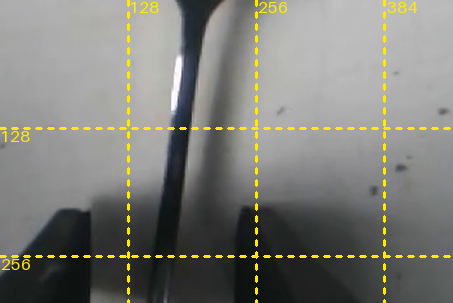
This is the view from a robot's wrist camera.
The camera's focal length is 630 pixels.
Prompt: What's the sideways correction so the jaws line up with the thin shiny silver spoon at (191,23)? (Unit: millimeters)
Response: right by 4 mm

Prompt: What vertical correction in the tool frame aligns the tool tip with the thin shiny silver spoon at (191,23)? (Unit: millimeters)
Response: up by 45 mm

